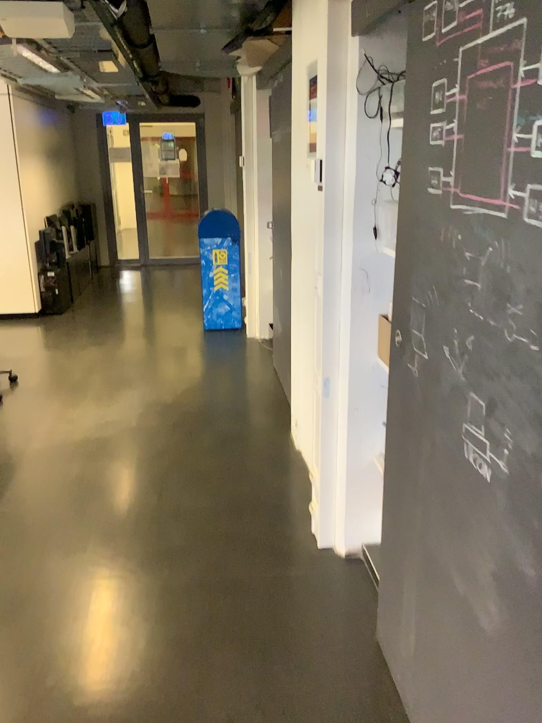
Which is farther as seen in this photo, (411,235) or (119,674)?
(119,674)

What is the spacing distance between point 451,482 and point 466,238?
0.53 meters

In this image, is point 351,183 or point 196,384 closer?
point 351,183

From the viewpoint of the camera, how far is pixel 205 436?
3700mm

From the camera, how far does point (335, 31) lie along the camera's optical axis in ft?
6.86

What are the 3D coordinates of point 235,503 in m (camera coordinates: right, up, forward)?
(-0.16, -0.66, 3.01)

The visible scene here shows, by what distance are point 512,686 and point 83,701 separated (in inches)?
51.1

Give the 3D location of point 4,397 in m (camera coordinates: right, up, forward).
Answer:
(-1.75, -0.23, 4.23)

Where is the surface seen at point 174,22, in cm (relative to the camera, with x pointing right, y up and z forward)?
(-54, 188, 358)

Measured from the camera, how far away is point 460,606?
1414 millimetres

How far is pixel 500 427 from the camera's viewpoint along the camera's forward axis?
1190mm

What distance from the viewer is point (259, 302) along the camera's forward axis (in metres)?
4.97

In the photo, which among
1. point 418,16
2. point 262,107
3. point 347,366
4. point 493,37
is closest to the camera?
point 493,37

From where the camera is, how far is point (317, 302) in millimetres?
2421

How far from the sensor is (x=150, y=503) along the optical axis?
300 cm

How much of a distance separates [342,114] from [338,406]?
3.38 feet

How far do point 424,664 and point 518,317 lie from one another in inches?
40.7

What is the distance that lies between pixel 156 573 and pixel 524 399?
5.95 ft

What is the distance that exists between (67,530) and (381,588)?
139cm

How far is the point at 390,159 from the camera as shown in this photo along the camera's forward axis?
6.83ft

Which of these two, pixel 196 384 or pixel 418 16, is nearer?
pixel 418 16

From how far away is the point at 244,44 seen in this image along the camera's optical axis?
3.86 metres

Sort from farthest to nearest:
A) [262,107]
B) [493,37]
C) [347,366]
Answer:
[262,107] > [347,366] > [493,37]
